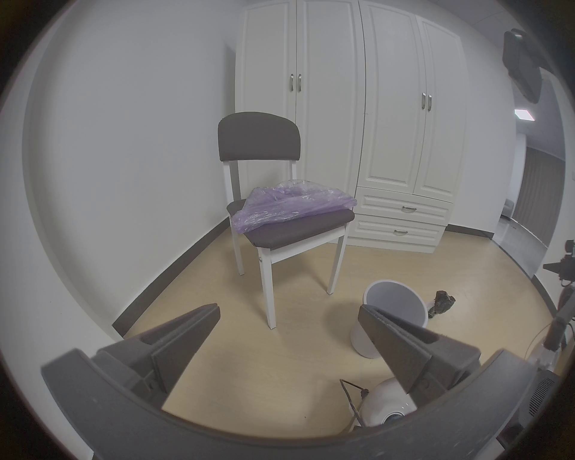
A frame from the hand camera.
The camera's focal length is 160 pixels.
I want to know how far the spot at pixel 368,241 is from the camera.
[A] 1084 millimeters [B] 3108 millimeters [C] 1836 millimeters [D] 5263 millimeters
A
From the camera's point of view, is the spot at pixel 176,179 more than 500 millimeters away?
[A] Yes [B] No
A
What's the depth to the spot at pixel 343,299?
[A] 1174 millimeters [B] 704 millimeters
B
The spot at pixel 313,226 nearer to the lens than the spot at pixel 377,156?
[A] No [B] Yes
B
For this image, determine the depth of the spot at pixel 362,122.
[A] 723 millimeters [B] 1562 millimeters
A
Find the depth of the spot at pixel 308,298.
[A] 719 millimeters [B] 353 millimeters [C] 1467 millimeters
A
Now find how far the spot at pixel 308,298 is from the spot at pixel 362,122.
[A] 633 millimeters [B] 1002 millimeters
B
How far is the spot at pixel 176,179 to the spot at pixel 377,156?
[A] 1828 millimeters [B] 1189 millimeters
B
